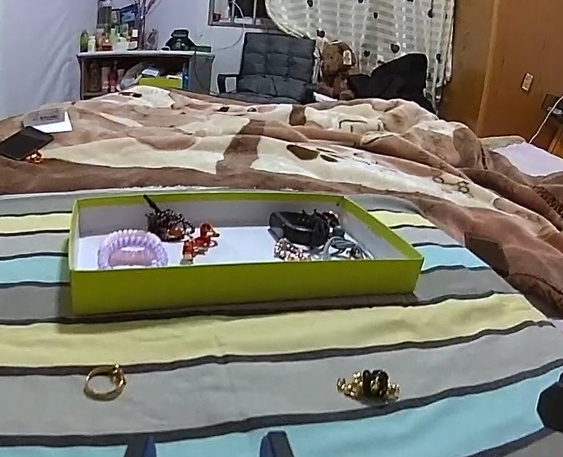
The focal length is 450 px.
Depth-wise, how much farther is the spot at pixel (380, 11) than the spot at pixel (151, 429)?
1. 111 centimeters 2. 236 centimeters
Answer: 2.
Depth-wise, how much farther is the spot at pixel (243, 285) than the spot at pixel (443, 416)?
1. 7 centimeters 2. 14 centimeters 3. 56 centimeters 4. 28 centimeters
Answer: 1.
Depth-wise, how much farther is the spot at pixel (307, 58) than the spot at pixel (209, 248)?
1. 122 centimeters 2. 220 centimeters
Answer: 2.
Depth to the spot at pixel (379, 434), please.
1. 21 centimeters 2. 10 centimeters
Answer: 1.
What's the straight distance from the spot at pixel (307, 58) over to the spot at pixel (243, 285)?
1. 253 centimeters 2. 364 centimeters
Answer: 1.
